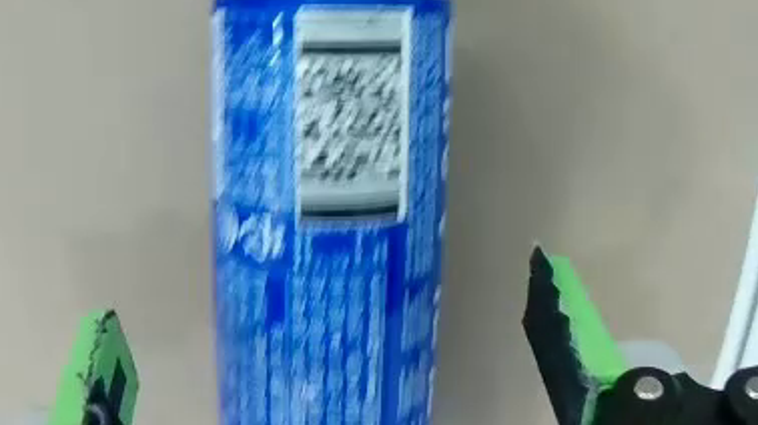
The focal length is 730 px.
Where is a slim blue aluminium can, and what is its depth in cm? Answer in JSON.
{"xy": [331, 57], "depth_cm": 13.1}
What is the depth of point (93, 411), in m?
0.11
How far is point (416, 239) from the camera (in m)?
0.14
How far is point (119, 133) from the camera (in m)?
0.19
